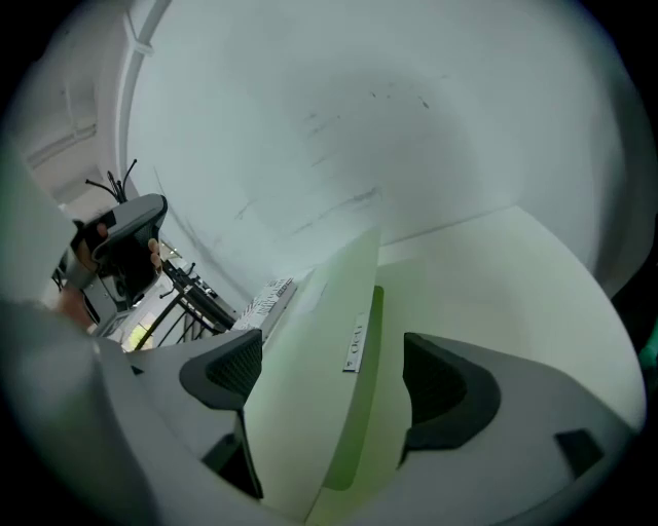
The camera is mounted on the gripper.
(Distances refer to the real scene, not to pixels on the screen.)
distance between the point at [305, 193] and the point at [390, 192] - 20 cm
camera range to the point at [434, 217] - 30 cm
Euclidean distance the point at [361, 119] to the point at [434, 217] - 25 cm
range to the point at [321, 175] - 33 cm
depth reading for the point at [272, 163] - 34 cm
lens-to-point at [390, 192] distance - 30 cm
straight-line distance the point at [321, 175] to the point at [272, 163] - 13 cm
